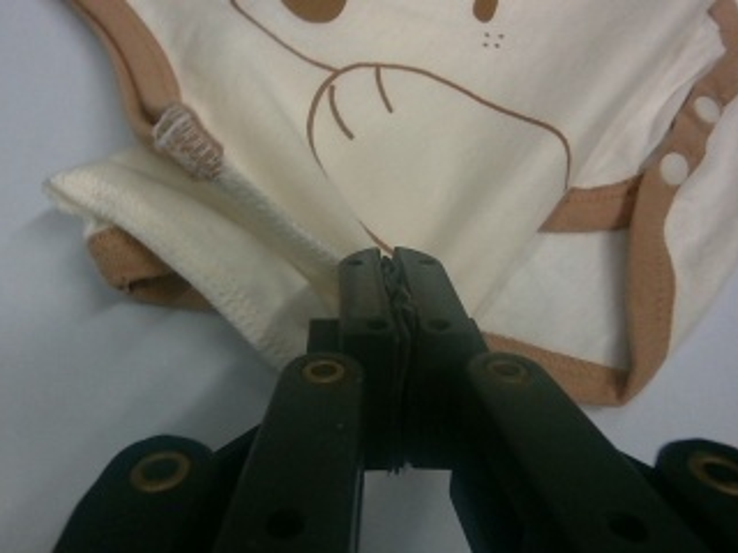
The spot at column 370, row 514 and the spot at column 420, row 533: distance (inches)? About 0.4in.
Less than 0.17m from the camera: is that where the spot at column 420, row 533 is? yep
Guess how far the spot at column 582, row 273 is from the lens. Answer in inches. About 5.1in from the camera.
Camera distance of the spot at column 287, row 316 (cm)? Looks like 9.1cm.
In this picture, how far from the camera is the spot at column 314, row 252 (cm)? The camera is 9.4cm from the spot at column 314, row 252.
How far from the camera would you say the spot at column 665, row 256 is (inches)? Maybe 5.2in.
